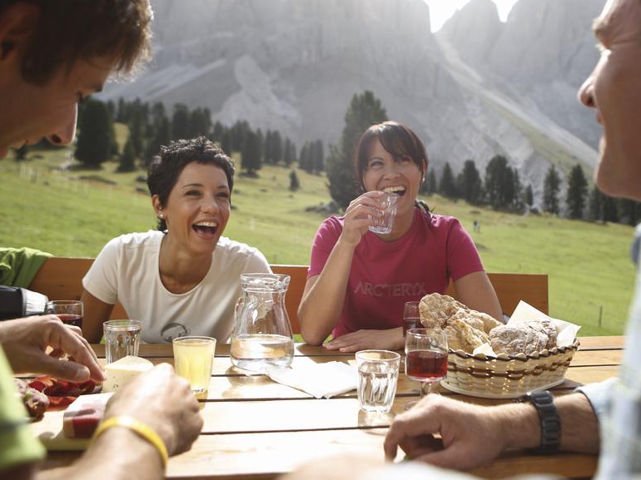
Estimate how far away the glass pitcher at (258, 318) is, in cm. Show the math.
Opposite edges: (262, 273), (262, 375)
True size ≈ 37.7 cm
Size in pixels = 375 - 273 = 102 px
Focal length ≈ 580 px
Distance from the camera = focal length * true size / size in pixels = 580 * 37.7 / 102 = 214.4 cm
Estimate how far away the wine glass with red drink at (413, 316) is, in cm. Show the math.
Opposite edges: (419, 301), (403, 335)
True size ≈ 15.9 cm
Size in pixels = sqrt((419 - 403)^2 + (335 - 301)^2) = 38 px
Distance from the camera = focal length * true size / size in pixels = 580 * 15.9 / 38 = 242.7 cm
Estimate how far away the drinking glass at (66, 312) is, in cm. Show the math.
Opposite edges: (46, 312), (83, 312)
True size ≈ 14.0 cm
Size in pixels = 83 - 46 = 37 px
Distance from the camera = focal length * true size / size in pixels = 580 * 14.0 / 37 = 219.5 cm
